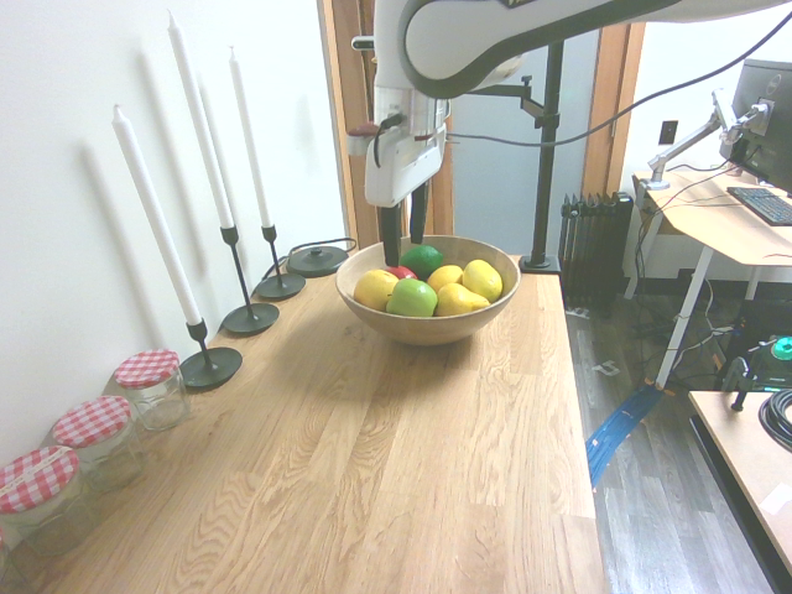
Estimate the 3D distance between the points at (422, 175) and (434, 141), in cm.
6.4
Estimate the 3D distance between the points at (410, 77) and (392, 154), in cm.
9.7
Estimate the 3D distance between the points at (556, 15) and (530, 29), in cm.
2.2
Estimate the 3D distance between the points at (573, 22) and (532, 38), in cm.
3.3
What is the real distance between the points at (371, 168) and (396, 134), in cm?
5.8
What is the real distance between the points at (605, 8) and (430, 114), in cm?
23.1
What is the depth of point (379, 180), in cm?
56.1
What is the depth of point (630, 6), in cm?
38.2
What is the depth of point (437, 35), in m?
0.43
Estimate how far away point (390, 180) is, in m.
0.56
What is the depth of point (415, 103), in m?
0.57
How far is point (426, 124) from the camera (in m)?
0.58
